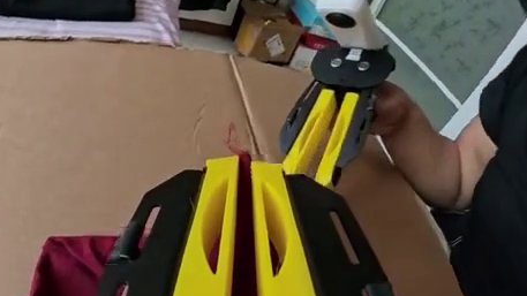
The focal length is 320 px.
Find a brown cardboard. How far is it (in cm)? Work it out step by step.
Pixel: (266, 33)
Opposite edges: (240, 26), (298, 41)
Span in pixels = sqrt((298 - 240)^2 + (41 - 26)^2) = 60 px
Real span ≈ 47.7 cm
Depth = focal length * real span / span in pixels = 320 * 47.7 / 60 = 254.4 cm
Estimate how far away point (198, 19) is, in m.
2.503
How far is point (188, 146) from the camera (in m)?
0.501
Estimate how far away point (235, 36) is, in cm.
260.8
